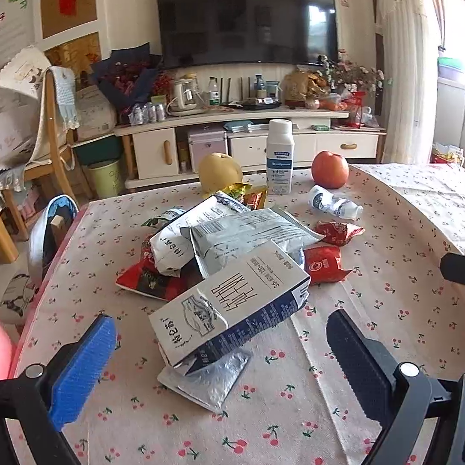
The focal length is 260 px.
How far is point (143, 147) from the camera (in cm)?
138.1
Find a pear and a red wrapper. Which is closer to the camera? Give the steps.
Pear: pixel (220, 171), depth ≈ 44.5 cm
Red wrapper: pixel (323, 263), depth ≈ 27.6 cm
Comparison: 27.6 < 44.5
Closer to the camera: red wrapper
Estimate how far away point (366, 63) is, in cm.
143.9
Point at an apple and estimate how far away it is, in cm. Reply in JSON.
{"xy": [330, 169], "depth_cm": 45.9}
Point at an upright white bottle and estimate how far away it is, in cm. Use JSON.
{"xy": [279, 156], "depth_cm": 43.3}
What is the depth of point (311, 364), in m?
0.204
